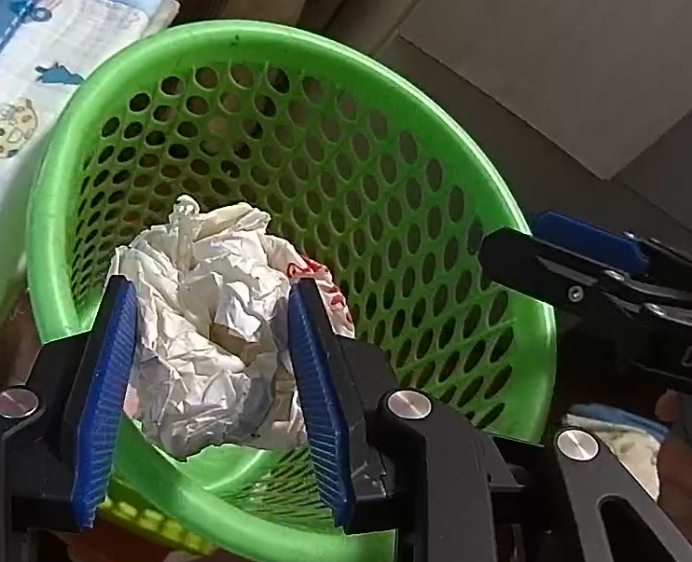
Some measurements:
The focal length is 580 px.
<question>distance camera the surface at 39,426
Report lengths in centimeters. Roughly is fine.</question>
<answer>about 7 centimeters</answer>
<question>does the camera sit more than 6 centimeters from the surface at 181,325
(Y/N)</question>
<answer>Y</answer>
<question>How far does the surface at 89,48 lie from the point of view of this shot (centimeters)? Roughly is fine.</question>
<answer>about 27 centimeters</answer>
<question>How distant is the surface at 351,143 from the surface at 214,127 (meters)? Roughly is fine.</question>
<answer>about 0.09 meters</answer>
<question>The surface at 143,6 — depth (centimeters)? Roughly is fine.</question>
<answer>about 29 centimeters</answer>
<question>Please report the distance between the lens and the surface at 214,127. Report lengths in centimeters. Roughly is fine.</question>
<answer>about 32 centimeters</answer>
